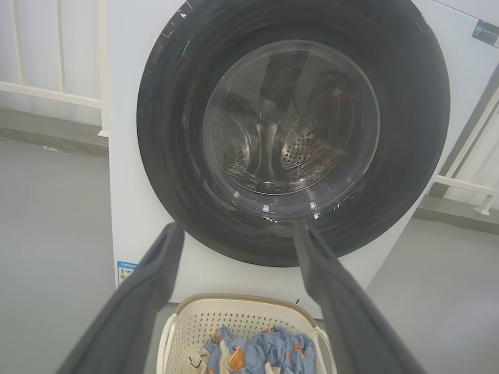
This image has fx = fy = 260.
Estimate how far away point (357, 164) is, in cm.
47.1
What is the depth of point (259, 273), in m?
0.579
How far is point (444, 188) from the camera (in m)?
1.610
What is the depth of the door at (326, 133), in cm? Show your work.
Physical span ≈ 47.5 cm
Edge pixels: (137, 133), (446, 133)
Span in the image = 446 - 137 = 309 px
Distance from the camera = focal length × physical span / span in the image = 260 × 47.5 / 309 = 40.0 cm
